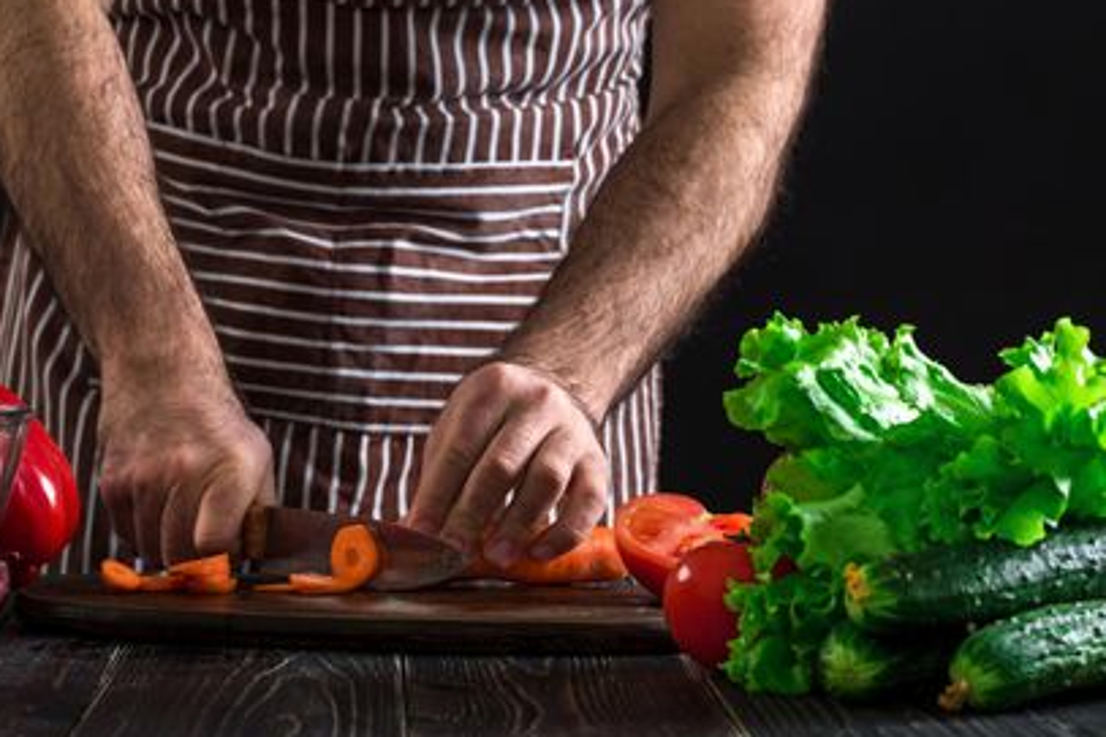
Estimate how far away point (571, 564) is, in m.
2.14
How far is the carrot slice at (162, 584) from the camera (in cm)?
208.3
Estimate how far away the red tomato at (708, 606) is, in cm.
188.2
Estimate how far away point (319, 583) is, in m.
2.09
